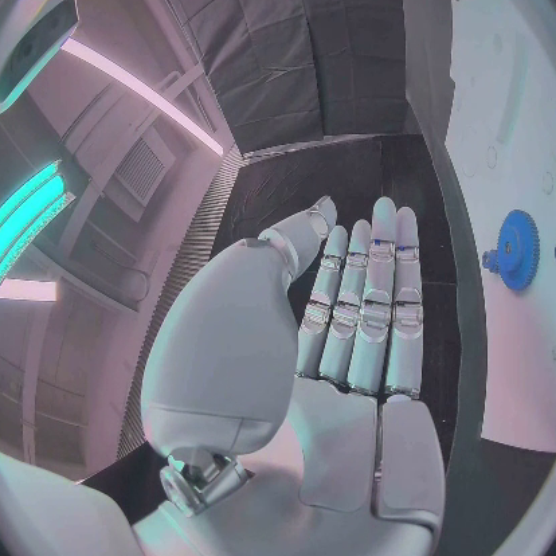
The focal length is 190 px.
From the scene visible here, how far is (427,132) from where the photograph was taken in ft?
0.924

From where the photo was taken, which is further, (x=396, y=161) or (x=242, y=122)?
(x=242, y=122)

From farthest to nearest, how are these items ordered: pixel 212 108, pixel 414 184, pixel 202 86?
pixel 212 108
pixel 202 86
pixel 414 184

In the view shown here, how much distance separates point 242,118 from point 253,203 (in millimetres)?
506

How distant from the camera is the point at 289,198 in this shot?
3.665 feet

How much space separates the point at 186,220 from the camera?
175.2cm

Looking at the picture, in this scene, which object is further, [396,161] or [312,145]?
[312,145]

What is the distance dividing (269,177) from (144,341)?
60.24 inches

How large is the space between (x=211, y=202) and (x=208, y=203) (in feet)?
0.109

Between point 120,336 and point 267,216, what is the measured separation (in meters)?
1.524

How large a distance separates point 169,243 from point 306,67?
1.682m

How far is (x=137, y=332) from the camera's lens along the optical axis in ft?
4.468

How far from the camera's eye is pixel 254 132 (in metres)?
1.182

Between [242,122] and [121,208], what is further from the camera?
[121,208]

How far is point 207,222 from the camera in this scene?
1.464 metres

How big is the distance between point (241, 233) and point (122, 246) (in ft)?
4.203

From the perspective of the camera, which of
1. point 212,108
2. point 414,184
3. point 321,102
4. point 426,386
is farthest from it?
point 212,108

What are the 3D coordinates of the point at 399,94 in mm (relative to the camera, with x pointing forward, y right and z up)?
(763, 753, 910)

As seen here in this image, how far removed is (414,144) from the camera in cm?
88.4

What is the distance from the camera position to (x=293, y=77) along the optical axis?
2.677 feet

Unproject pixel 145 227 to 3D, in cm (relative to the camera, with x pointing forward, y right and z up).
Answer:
(154.1, -133.4, 39.7)

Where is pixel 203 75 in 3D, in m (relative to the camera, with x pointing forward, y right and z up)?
(1.487, -0.859, 1.826)

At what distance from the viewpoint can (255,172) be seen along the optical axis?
1376mm
